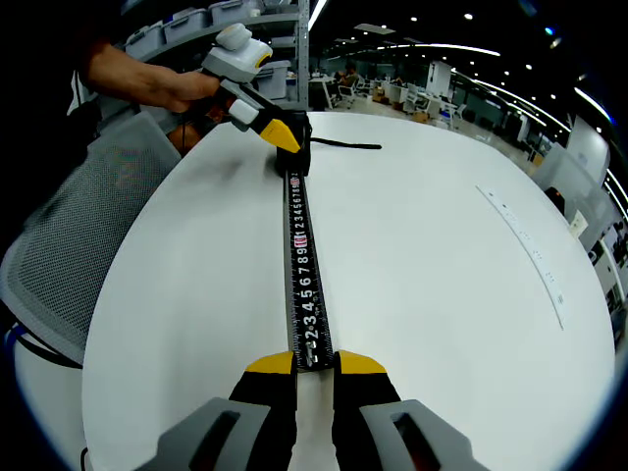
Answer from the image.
1. Find the distance between the spot at (402, 284) and the camera.
16.6 centimeters
2. I'd like the distance from the camera to the blade at (297, 265).
16.3 centimeters
3. Tell me the distance from the camera to the case at (293, 159).
24.8 centimeters
4. I'd like the distance from the camera to the spot at (298, 118).
22.3 centimeters
5. Which is the far one, the spot at (355, 119) or the spot at (387, 163)?
the spot at (355, 119)
6. What's the range from the camera to the spot at (476, 330)?
13.4 centimeters
7. Which of the spot at (359, 358) and the spot at (223, 204) is the camera farther from?
the spot at (223, 204)
